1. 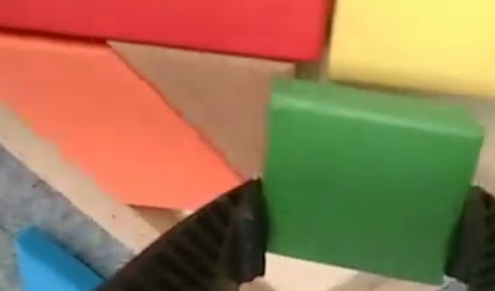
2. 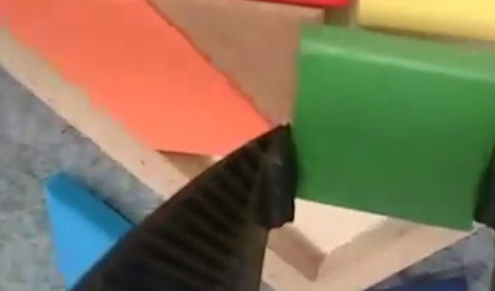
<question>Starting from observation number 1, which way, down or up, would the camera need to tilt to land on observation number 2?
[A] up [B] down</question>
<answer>[B] down</answer>
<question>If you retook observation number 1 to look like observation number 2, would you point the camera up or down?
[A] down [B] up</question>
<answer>[A] down</answer>
